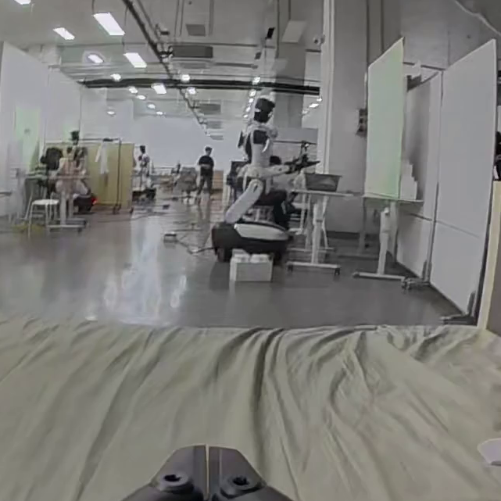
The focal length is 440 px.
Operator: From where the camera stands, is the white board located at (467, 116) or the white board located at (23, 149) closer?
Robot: The white board located at (467, 116)
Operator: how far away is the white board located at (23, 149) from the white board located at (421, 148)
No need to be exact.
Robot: 6085 mm
